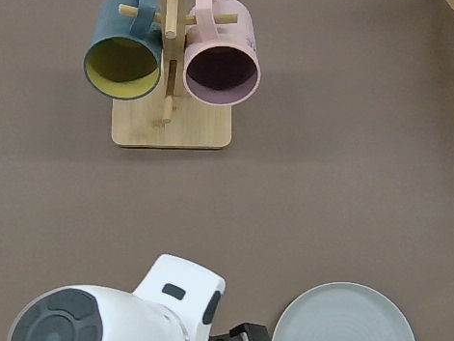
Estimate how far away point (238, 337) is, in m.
0.649
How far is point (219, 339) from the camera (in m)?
0.653
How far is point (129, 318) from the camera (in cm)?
46.5
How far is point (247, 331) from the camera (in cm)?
64.9
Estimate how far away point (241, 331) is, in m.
0.648
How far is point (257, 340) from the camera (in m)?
0.662
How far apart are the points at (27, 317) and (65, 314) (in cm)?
2.9
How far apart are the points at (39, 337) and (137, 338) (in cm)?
6.7
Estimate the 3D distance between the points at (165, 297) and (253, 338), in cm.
12.1
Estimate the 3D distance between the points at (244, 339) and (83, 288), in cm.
22.8
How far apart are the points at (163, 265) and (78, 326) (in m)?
0.166
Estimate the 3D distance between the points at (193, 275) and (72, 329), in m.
0.164
